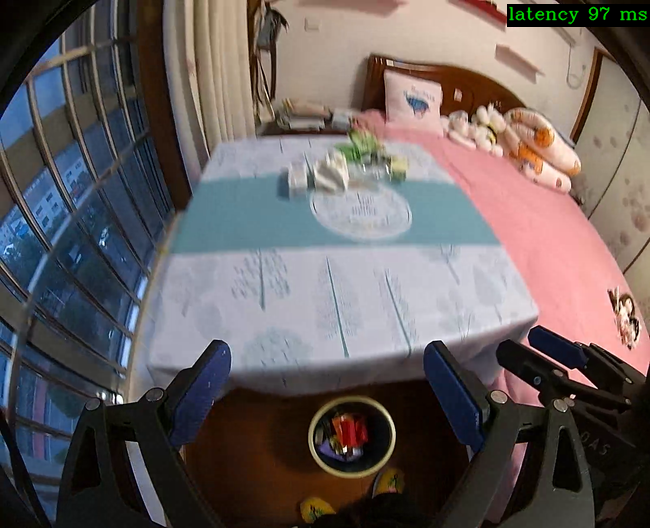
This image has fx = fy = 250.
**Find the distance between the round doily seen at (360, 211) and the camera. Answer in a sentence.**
The camera is separated from the round doily seen at (360, 211) by 46.4 centimetres.

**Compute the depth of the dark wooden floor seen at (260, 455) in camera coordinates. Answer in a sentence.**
The distance between the lens and the dark wooden floor seen at (260, 455) is 69.8 centimetres.

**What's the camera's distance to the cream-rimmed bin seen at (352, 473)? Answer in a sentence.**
From the lens, the cream-rimmed bin seen at (352, 473) is about 50.2 centimetres away.

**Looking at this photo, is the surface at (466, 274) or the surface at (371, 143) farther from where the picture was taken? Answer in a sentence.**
As for the surface at (466, 274) and the surface at (371, 143), the farther away is the surface at (371, 143).

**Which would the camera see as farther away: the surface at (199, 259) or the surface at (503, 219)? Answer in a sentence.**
Of the surface at (199, 259) and the surface at (503, 219), the one sitting further away is the surface at (503, 219).

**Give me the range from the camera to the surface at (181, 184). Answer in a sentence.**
Seen from the camera, the surface at (181, 184) lies at a depth of 81.9 centimetres.

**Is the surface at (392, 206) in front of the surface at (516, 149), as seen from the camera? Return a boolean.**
True

